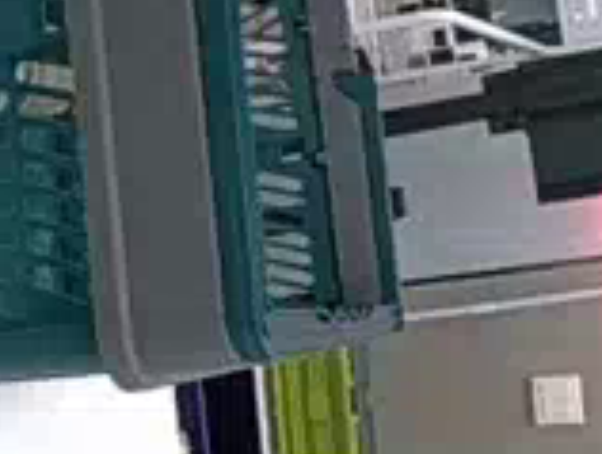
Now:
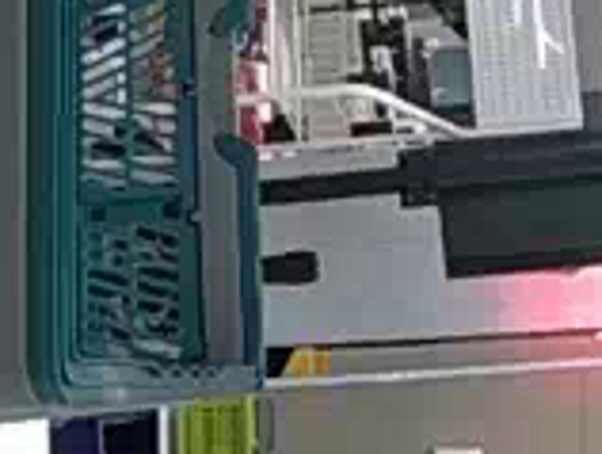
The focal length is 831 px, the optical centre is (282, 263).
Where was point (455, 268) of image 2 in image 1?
[547, 193]
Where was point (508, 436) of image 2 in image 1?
out of view
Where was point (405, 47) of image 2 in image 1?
out of view
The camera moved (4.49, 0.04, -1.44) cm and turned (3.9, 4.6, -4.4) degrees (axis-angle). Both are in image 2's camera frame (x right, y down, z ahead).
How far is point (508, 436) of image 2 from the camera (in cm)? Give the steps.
Match in image 1: out of view, so can't triangulate
Estimated depth ≈ 218.4 cm
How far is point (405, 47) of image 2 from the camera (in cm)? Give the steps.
Match in image 1: out of view, so can't triangulate
Estimated depth ≈ 918.8 cm
